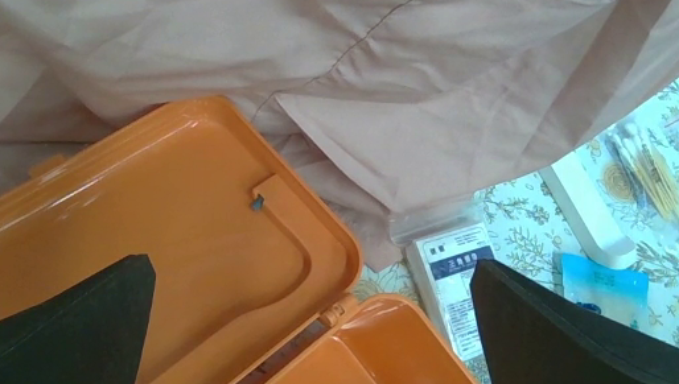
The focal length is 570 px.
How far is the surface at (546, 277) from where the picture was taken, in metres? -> 0.479 m
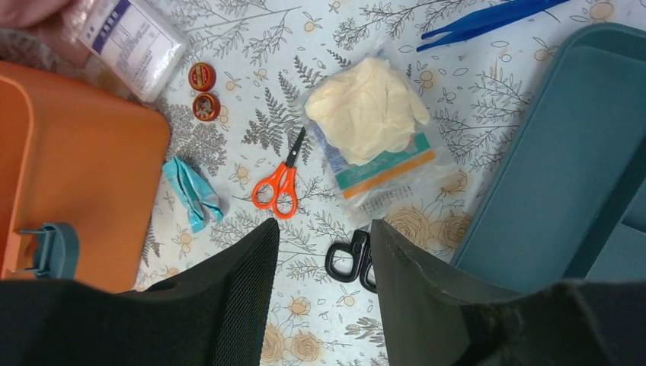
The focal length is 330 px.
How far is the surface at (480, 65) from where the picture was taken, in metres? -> 0.241 m
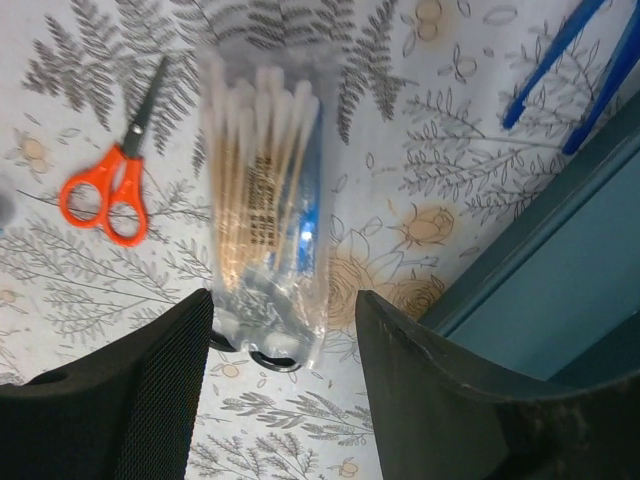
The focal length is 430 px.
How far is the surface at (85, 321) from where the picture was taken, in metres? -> 0.231 m
